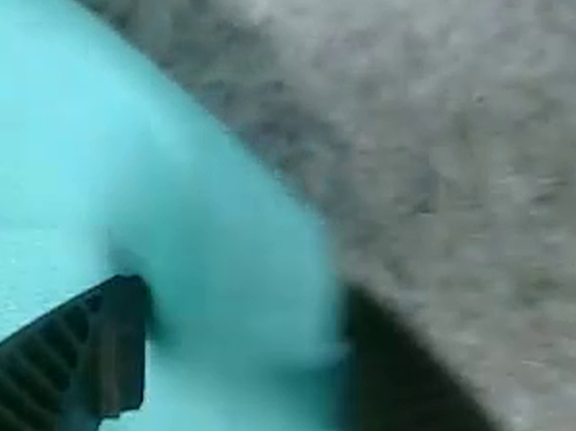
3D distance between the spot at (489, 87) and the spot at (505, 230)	0.9 inches
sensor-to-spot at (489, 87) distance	5.1 inches
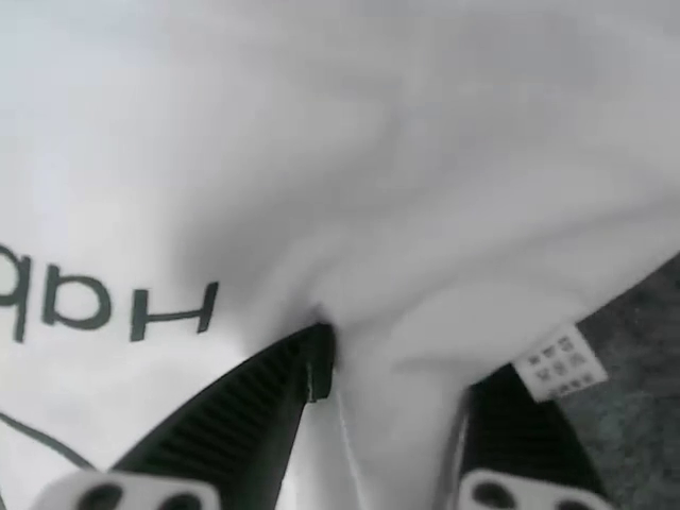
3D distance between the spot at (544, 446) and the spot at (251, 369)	2.9 inches
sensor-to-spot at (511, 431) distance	4.3 inches
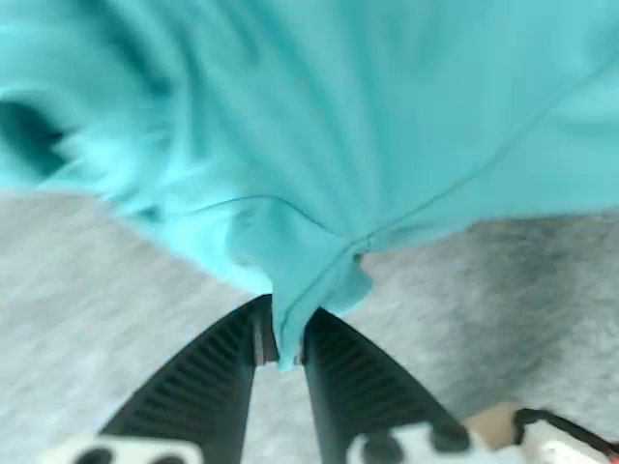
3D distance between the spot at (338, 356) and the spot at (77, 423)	8.3 inches
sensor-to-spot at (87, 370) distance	9.2 inches
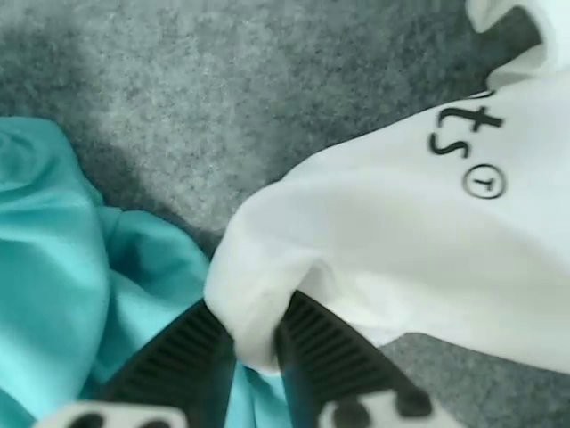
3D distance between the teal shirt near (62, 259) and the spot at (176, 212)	1.7 inches
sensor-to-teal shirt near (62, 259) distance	4.7 inches
